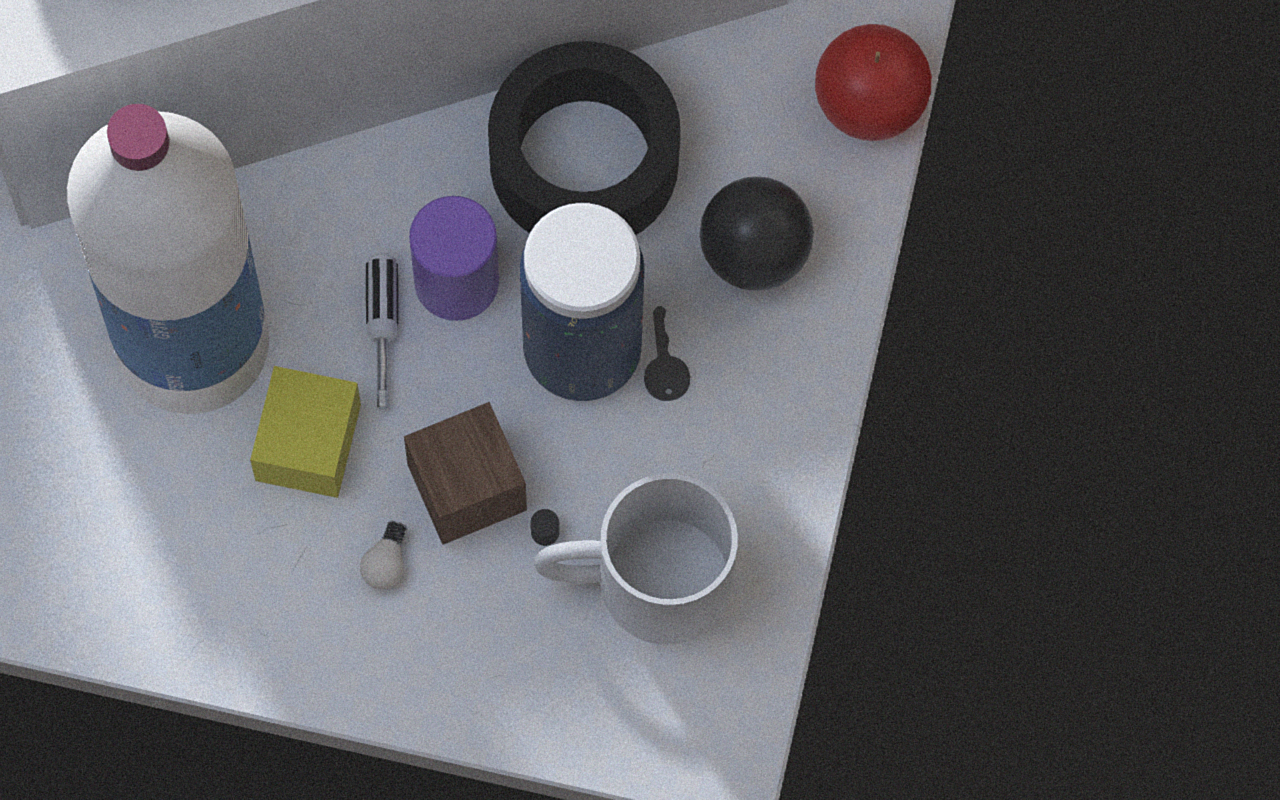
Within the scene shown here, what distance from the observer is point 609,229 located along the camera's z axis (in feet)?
7.365

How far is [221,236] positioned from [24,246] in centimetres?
27.8

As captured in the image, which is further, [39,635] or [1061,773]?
[1061,773]

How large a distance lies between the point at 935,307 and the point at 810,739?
1.145ft

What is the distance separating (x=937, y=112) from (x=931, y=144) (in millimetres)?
27

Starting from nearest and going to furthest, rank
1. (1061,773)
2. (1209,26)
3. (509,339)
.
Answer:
1. (509,339)
2. (1061,773)
3. (1209,26)

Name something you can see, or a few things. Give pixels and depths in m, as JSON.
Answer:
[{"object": "bulb", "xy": [385, 558], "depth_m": 2.313}, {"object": "mug", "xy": [657, 559], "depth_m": 2.336}]

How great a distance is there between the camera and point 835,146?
242.3 cm

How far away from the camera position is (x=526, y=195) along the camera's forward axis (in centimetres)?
235.9

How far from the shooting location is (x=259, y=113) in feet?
7.717

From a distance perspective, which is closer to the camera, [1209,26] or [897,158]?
[897,158]

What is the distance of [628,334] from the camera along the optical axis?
7.522 feet

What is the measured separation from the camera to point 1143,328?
3.127 meters

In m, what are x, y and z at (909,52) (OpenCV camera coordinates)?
(0.154, -0.199, 2.381)

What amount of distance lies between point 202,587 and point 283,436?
97mm

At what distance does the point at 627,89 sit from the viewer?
94.11 inches

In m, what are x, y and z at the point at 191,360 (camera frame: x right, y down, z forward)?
(-0.246, -0.022, 2.281)

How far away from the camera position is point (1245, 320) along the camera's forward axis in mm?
3130
